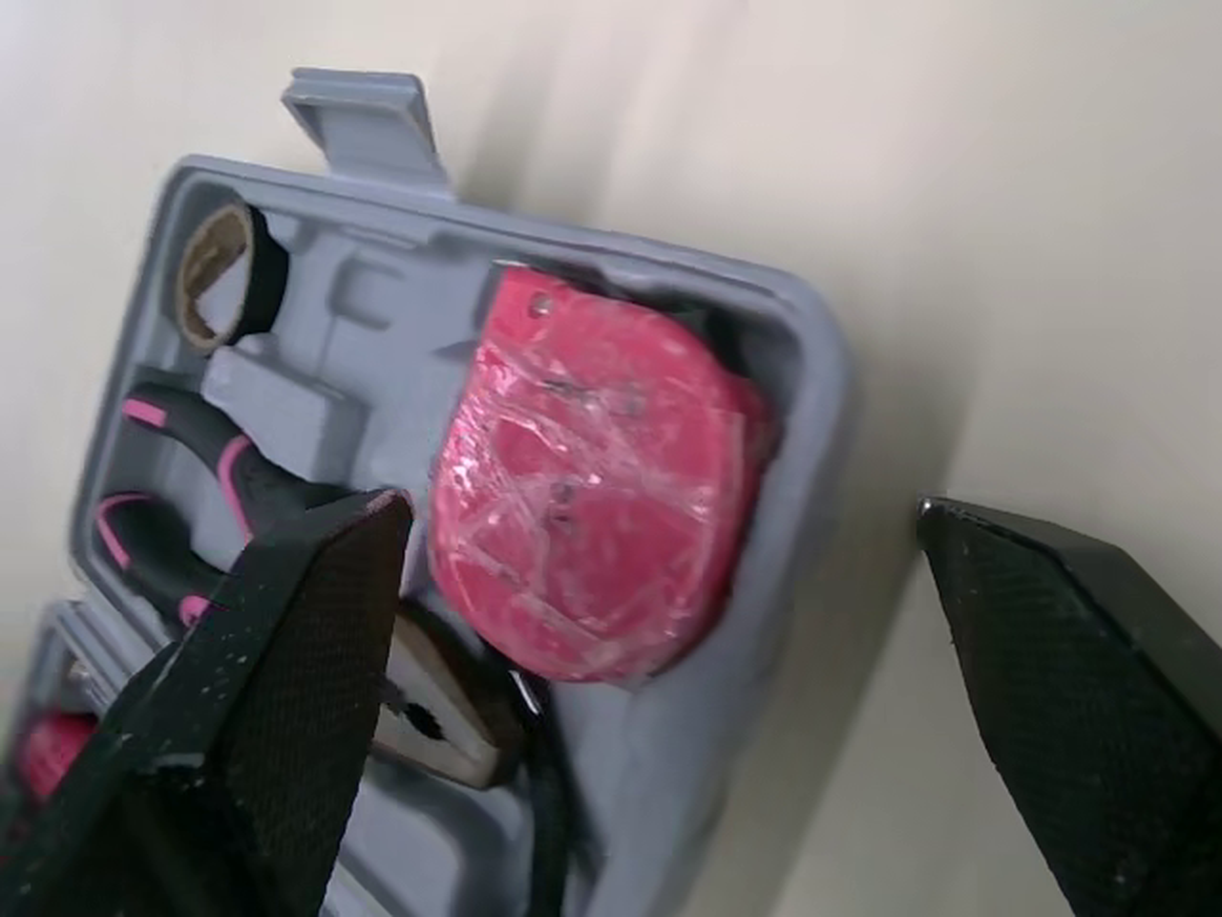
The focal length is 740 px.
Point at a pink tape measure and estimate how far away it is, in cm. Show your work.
Location: (592, 497)
Endpoints: (531, 673), (655, 311)
Size in the image = √((655 − 531)² + (673 − 311)²) = 383 px
Actual size ≈ 5.6 cm
Depth = focal length × actual size ÷ size in the image = 740 × 5.6 ÷ 383 = 10.8 cm
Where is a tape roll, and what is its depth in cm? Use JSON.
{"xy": [228, 268], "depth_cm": 19.4}
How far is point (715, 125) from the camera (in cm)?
12.3
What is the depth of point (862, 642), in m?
0.103
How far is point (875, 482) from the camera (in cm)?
10.3
